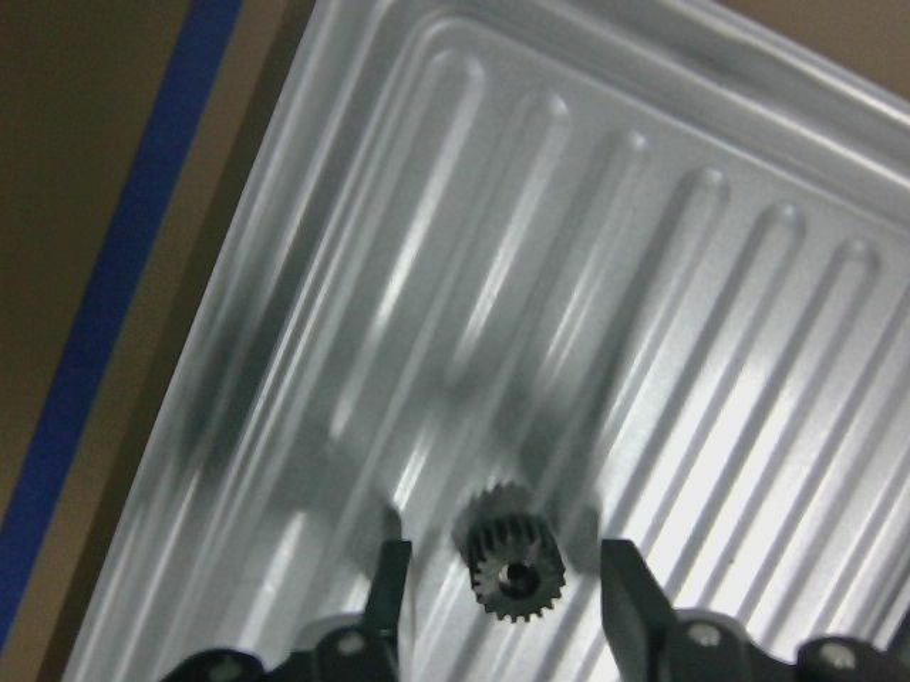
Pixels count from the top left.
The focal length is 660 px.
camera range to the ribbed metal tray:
15.2 centimeters.
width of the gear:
2.1 centimeters.
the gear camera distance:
15.7 centimeters.
